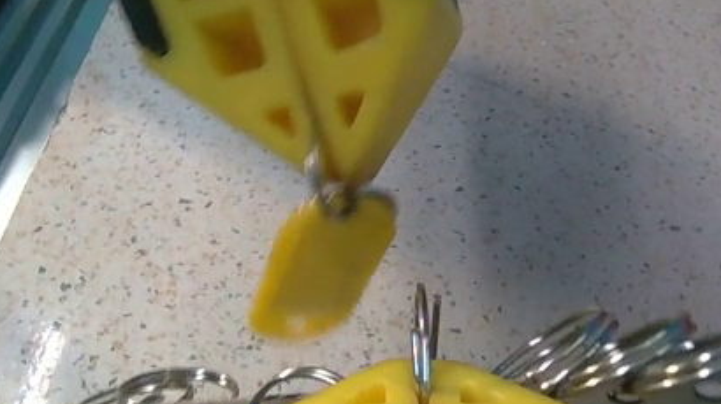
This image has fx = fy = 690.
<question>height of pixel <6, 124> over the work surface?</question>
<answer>~0.000 m</answer>
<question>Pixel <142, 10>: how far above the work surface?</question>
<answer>~0.179 m</answer>
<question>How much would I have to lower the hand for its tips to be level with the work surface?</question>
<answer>~0.161 m</answer>
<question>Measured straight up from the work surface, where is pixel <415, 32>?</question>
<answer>~0.185 m</answer>
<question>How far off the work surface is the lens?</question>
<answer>~0.252 m</answer>
